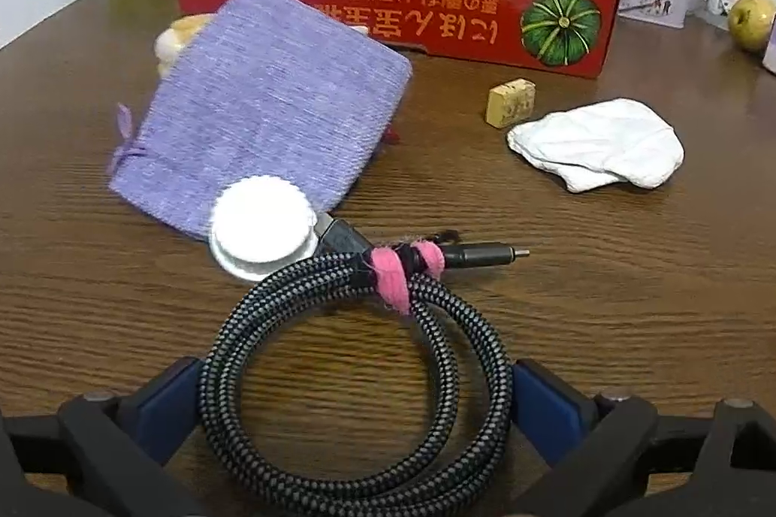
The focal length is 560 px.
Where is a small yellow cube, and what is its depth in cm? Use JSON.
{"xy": [509, 101], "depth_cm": 29.9}
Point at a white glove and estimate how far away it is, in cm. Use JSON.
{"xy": [599, 144], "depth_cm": 27.6}
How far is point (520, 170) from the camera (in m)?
0.275
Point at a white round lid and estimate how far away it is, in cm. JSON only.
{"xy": [263, 231], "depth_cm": 19.7}
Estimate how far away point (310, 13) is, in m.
0.269
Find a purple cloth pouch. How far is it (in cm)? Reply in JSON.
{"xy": [265, 105], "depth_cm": 23.0}
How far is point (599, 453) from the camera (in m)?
0.078
